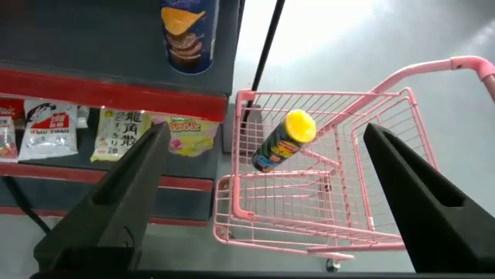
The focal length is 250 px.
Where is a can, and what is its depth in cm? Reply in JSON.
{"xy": [189, 15], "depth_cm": 26.4}
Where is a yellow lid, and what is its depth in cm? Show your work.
Position in the image: (299, 122)
Edges: (300, 109), (300, 142)
Apparent size = 142 - 109 = 33 px
Actual size: about 6.5 cm
Depth = focal length * actual size / apparent size = 250 * 6.5 / 33 = 49.2 cm
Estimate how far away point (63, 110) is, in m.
0.68
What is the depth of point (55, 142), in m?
0.67
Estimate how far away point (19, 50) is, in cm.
31.8
